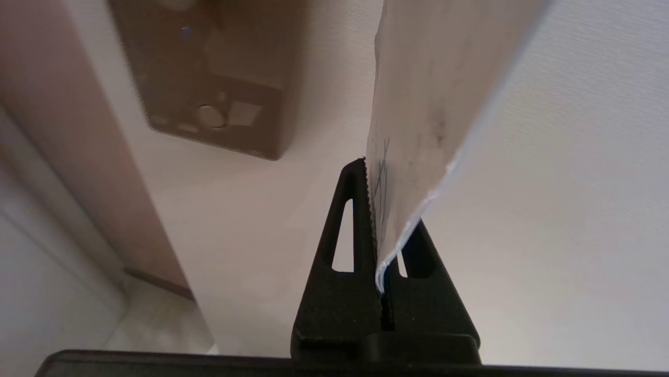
Operator: Which is nearer to us in this shot, the spot at (83, 330) or the spot at (243, 147)?
Robot: the spot at (243, 147)
Operator: What distance is the spot at (575, 69) from the camera at, in inches?
Robot: 5.3 inches
Operator: What distance separates the spot at (212, 288) from the spot at (326, 134), in inches?
Robot: 13.6 inches
Operator: Compute the depth of the spot at (172, 298) in camera coordinates. Use inches.
Robot: 36.5 inches
Operator: Depth of the spot at (212, 288) minus depth of the spot at (184, 219), in inches?
Robot: 5.5 inches
